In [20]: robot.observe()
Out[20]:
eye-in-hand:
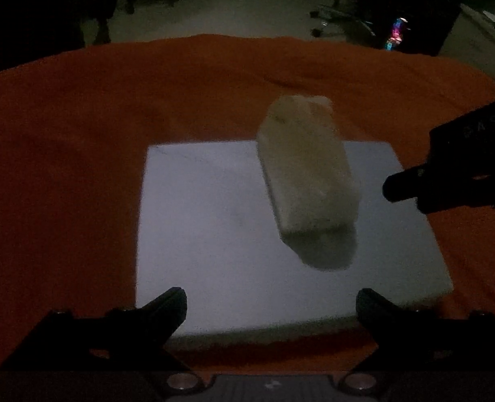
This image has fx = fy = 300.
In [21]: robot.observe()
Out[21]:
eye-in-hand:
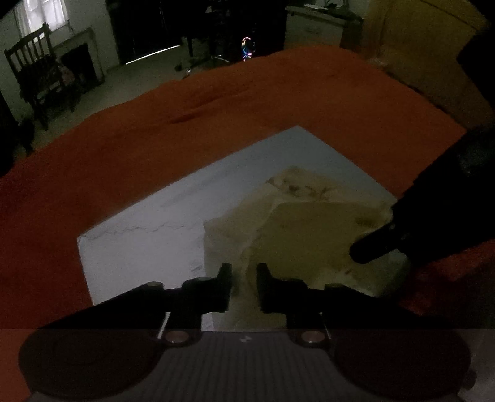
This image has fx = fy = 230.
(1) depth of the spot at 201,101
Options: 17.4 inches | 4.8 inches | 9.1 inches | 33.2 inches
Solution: 17.4 inches
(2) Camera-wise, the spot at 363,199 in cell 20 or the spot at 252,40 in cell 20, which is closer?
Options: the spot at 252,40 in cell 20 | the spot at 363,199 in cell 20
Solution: the spot at 363,199 in cell 20
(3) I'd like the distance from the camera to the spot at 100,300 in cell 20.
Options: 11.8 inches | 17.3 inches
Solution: 11.8 inches
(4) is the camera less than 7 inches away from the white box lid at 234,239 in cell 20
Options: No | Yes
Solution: No
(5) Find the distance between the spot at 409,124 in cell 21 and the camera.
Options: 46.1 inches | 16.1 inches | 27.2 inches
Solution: 16.1 inches
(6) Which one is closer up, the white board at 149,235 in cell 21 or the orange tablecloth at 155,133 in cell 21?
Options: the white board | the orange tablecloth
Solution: the white board
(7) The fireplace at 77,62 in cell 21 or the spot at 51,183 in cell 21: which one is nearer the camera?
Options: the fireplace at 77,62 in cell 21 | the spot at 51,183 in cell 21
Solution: the spot at 51,183 in cell 21
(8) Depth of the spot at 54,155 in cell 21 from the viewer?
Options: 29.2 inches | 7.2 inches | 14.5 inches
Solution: 14.5 inches
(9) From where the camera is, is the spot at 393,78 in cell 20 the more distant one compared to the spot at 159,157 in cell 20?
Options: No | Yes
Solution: Yes
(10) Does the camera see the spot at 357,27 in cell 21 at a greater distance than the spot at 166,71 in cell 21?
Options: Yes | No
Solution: No
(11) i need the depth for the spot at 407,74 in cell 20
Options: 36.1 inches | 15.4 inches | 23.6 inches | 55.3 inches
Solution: 23.6 inches
